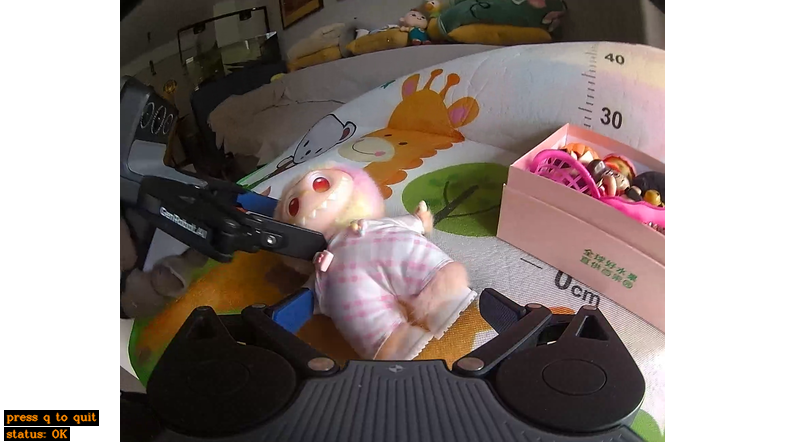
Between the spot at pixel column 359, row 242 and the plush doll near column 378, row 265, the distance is 21 millimeters.
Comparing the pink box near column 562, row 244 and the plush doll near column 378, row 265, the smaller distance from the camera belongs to the plush doll.
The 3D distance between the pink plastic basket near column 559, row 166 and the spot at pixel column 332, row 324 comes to 199 millimeters.
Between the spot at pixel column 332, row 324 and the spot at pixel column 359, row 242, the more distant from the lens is the spot at pixel column 332, row 324.
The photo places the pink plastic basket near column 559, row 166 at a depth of 157 millimeters.
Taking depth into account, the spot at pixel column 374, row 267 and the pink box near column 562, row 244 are 136 millimeters apart.
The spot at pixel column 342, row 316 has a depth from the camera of 118 millimeters.
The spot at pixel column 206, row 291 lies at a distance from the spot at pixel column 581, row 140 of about 452 millimeters.
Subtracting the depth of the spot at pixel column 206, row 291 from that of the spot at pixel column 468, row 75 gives 158 millimeters.
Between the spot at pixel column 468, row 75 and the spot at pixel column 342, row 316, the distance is 395 millimeters.
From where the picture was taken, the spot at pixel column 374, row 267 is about 124 millimeters away.
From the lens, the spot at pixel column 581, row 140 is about 246 millimeters away.
